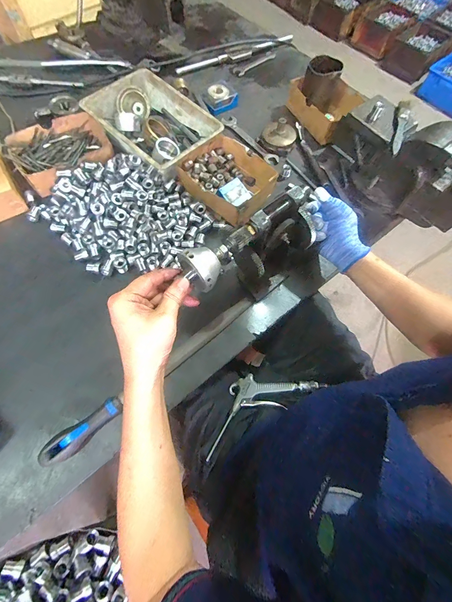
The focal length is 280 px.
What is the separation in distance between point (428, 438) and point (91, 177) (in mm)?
609

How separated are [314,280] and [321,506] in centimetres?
38.8

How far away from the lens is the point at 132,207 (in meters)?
0.53

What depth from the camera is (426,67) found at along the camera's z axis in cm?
193.3

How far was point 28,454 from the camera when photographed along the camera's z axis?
1.285ft

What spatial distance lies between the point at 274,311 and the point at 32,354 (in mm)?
387

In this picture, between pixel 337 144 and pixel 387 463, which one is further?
pixel 337 144

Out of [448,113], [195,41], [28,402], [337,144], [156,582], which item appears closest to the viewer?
[156,582]

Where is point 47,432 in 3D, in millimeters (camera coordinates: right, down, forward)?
(-247, 182, 393)

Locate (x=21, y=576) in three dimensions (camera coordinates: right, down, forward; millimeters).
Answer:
(-260, 350, 360)

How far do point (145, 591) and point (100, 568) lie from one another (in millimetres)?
197

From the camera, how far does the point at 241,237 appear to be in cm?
34.1

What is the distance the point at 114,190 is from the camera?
1.681 ft

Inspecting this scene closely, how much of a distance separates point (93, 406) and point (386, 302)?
465 mm

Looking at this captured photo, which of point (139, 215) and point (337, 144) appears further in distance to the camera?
point (337, 144)

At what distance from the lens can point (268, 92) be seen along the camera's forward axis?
731 mm

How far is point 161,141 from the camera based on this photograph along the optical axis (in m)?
0.55

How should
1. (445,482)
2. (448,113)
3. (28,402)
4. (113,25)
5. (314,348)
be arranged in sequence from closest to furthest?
(445,482), (28,402), (314,348), (113,25), (448,113)

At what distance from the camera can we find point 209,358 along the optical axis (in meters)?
0.45

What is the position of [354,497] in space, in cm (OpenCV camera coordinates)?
(8.8, 13.5, 19.4)

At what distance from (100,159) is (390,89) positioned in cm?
249.7

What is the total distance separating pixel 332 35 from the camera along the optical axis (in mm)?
2064

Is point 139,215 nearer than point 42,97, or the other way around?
point 139,215
